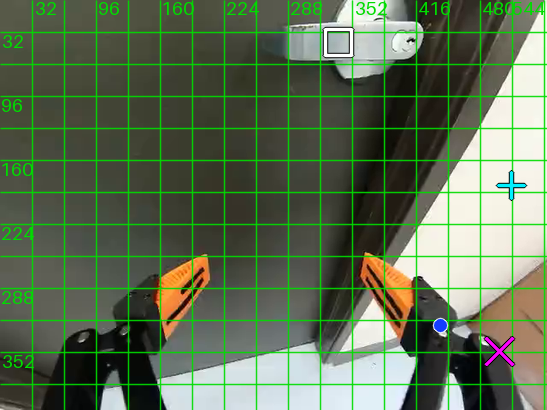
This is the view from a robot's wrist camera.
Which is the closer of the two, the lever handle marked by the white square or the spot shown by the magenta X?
The spot shown by the magenta X.
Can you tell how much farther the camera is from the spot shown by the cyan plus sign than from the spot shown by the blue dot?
9.3in.
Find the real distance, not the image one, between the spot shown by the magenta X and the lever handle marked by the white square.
8.8in.
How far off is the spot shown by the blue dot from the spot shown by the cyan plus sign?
16.2in.
